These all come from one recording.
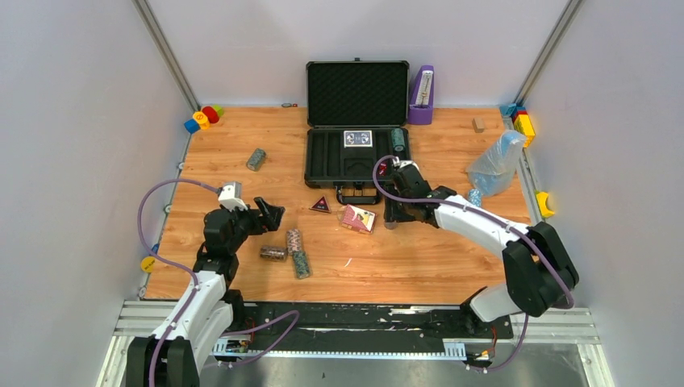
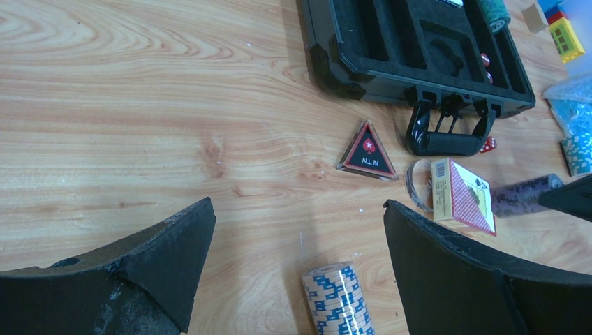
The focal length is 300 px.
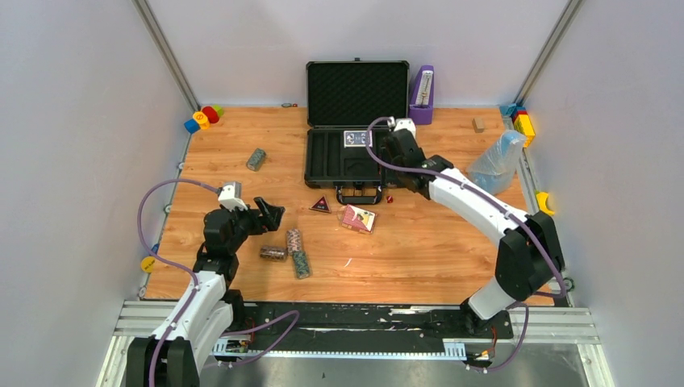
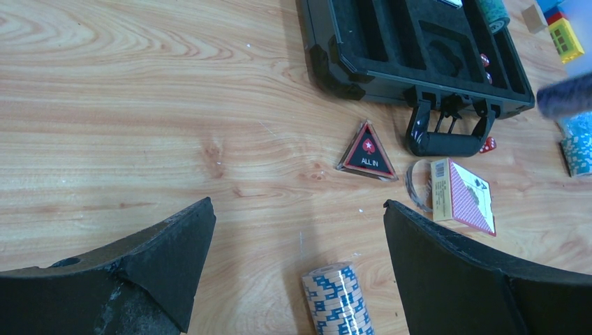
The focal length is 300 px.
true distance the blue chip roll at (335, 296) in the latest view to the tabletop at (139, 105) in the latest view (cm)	19.2
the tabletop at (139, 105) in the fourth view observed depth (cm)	21.5
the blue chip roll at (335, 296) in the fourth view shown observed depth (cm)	20.1
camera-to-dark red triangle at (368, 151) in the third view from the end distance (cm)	29.5
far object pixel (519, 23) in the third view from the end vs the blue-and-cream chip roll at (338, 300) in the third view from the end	pixel (519, 23) in the third view from the end
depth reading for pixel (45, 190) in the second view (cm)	17.5
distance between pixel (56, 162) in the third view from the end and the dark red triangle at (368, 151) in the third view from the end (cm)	24.3
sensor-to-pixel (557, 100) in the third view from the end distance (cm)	54.9
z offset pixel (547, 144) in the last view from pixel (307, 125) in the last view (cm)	23.0
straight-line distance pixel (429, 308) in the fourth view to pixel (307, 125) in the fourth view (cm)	20.5
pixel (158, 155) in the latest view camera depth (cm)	21.1
